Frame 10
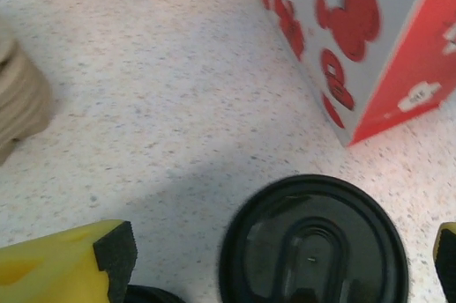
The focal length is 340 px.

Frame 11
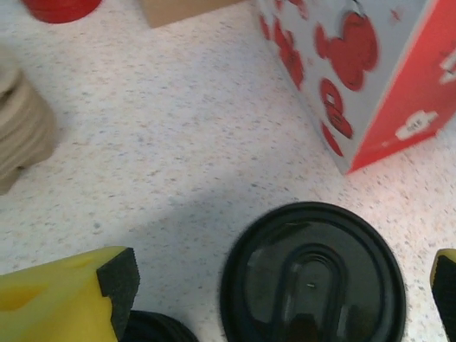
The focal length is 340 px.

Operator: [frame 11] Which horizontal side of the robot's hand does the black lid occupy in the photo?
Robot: Right.
